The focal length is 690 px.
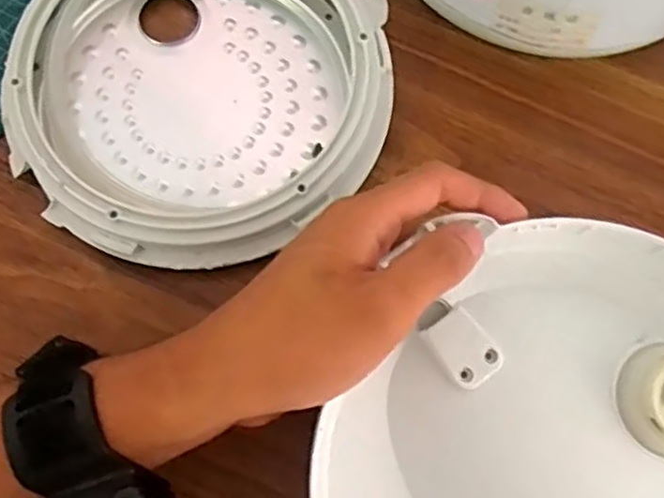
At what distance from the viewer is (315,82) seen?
37.5 centimetres

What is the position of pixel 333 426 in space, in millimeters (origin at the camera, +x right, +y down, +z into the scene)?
(0, 70, 280)

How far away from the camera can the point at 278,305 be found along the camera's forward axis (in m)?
0.243

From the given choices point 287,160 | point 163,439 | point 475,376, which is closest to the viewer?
point 163,439

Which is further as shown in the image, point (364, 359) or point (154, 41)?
point (154, 41)

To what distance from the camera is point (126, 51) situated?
1.209 feet

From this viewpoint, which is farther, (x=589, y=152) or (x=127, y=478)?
(x=589, y=152)

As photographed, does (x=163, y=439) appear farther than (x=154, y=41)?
No

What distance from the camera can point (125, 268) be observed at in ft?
1.087

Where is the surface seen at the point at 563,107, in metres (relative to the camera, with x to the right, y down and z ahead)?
(0.126, -0.078, 0.385)

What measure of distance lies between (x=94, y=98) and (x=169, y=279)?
10.9 centimetres

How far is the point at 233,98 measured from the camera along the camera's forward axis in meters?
0.365

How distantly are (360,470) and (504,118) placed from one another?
205 mm

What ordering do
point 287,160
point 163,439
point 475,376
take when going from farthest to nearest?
point 287,160
point 475,376
point 163,439

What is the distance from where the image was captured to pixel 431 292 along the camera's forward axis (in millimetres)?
252

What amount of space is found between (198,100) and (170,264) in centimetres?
9.5

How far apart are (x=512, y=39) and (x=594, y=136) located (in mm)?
72

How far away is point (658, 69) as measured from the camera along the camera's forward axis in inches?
15.60

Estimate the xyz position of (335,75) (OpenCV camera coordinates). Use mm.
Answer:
(1, -96, 375)

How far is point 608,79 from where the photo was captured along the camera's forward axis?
390 mm

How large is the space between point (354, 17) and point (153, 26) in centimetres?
11.4

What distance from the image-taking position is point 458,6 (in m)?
0.355

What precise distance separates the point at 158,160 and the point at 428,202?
15.3cm
